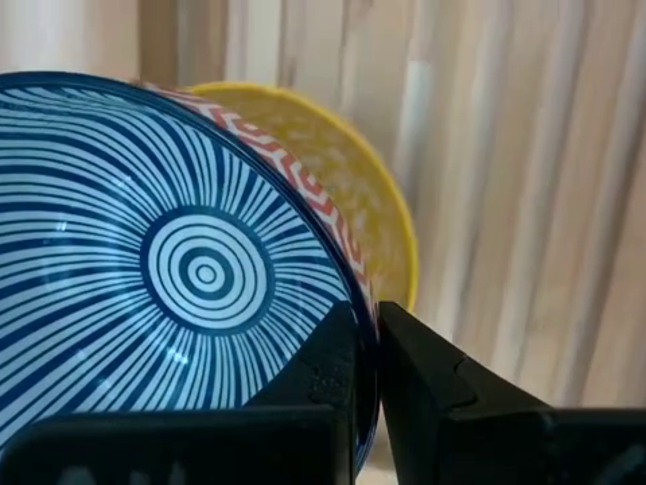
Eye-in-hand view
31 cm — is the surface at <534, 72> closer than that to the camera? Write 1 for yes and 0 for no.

1

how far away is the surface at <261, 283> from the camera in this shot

Approx. 13.1 cm

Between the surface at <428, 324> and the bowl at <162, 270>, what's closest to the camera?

The bowl at <162, 270>

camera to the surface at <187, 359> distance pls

Approx. 13.9 cm

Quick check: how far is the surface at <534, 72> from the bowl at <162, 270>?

Approx. 15.7 cm

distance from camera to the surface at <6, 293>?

Approx. 12.7 cm

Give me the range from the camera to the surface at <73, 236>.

Approx. 12.9 cm

